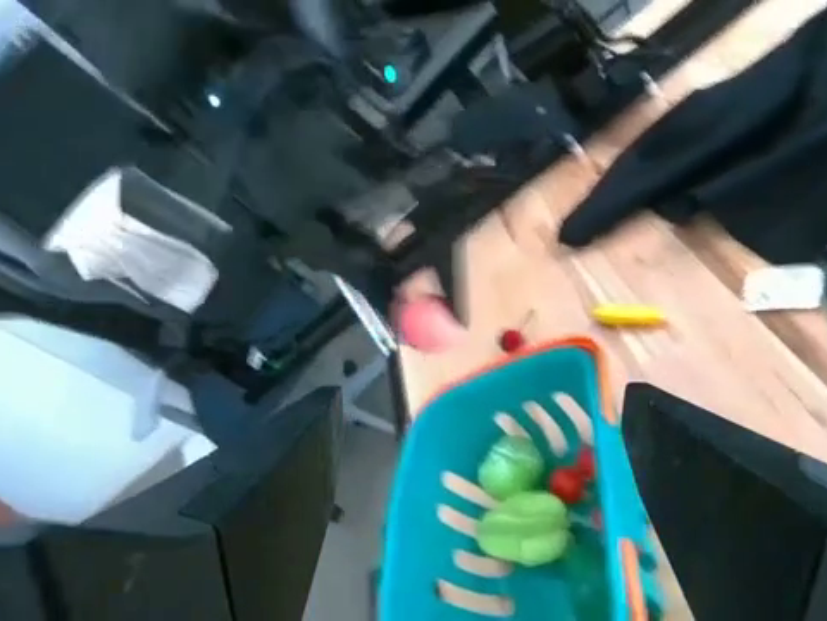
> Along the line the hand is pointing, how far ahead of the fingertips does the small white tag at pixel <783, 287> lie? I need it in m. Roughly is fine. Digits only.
0.29
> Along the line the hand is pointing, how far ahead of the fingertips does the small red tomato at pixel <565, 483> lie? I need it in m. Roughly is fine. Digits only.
0.24
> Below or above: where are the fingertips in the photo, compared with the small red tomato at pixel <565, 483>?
above
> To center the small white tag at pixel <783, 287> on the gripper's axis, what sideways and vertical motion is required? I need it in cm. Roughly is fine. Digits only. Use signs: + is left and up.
-24, -7
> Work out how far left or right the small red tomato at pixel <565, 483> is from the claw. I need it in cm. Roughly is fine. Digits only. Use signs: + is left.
-8
